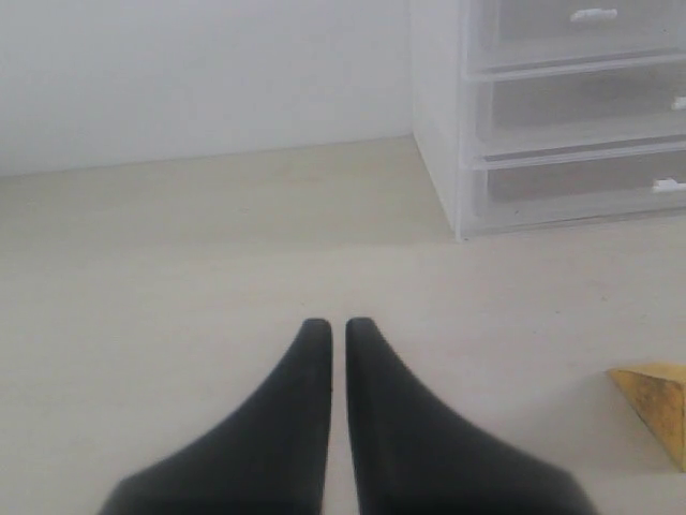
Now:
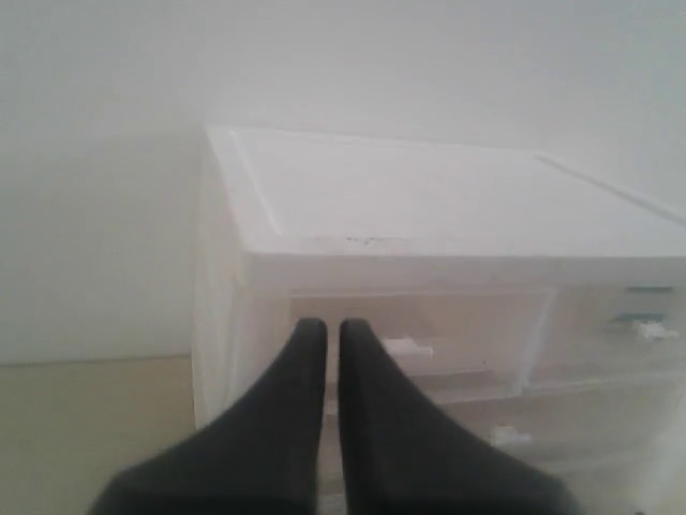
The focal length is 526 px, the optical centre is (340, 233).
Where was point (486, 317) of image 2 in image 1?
out of view
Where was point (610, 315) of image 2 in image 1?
out of view
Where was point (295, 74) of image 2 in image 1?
out of view
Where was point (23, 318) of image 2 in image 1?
[292, 96]
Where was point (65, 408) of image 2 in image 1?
[327, 159]
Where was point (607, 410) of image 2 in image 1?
out of view
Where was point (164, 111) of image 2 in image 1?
out of view
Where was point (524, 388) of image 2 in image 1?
out of view
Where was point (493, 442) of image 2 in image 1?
[677, 113]
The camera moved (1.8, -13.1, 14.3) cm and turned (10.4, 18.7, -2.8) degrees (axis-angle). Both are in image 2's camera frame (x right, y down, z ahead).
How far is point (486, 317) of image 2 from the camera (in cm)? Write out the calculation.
In image 1: out of view, so can't triangulate
Depth ≈ 29.7 cm
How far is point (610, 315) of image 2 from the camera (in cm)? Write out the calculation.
In image 1: out of view, so can't triangulate
Depth ≈ 33.0 cm
